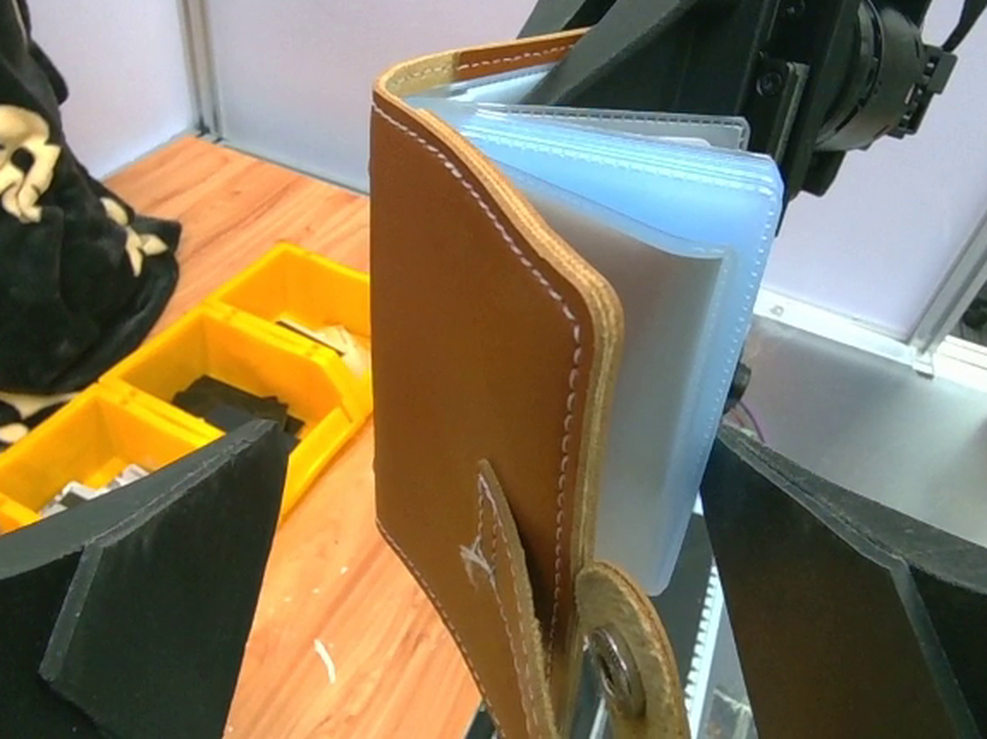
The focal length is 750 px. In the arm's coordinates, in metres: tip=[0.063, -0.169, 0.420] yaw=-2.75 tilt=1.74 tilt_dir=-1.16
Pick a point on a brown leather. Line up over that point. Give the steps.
Brown leather: pixel (496, 310)
Where the gripper would land: (482, 426)
Offset right in the picture ≈ -0.002 m
Offset up in the picture ≈ -0.023 m, ignoring height (the point only appears above the landing spot because of the viewpoint)
Picture right, in the arm's axes = (cos(yaw), sin(yaw)) = (cos(-2.75), sin(-2.75)) = (-0.924, -0.382)
Picture up, in the arm's axes = (-sin(yaw), cos(yaw)) = (0.382, -0.924)
Move = offset right × picture right + offset up × picture up = -0.002 × (-0.924, -0.382) + (-0.023) × (0.382, -0.924) = (-0.007, 0.022) m
Goal = tip + move = (0.063, -0.169) + (-0.007, 0.022) = (0.056, -0.147) m
Length of the move = √((-0.007)² + 0.022²) = 0.023 m
Lined up before moving (within 0.02 m)? 0.023 ≥ 0.02, so no
